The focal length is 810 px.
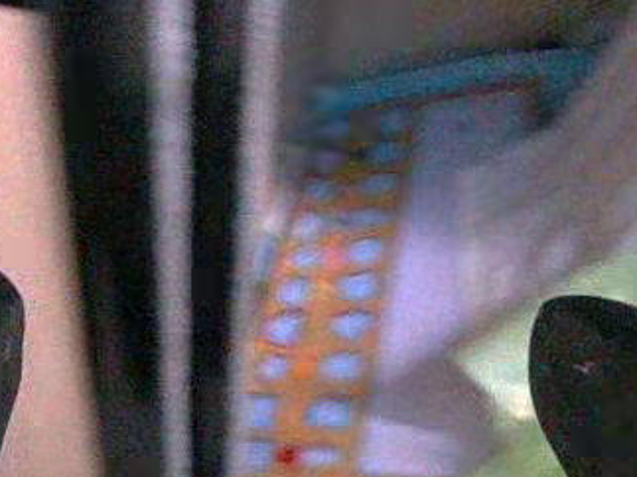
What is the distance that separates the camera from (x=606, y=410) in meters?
0.09

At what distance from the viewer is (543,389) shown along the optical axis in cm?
10.4

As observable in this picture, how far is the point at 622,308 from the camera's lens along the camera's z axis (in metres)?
0.10

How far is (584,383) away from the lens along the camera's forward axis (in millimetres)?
93

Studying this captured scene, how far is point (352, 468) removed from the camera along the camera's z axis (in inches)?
15.60

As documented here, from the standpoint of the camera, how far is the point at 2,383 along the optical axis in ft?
0.30
